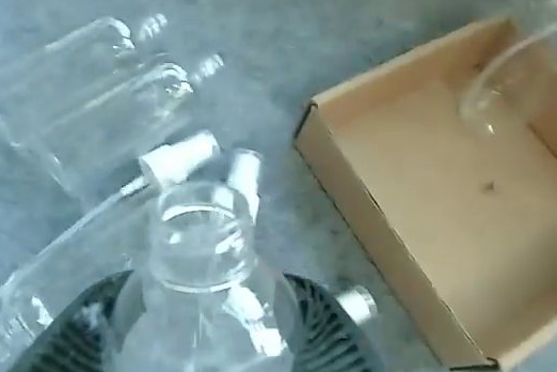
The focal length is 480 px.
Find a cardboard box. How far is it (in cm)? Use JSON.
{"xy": [448, 204], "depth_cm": 28.2}
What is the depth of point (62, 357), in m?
0.09
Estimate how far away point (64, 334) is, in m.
0.10
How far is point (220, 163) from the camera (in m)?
0.28
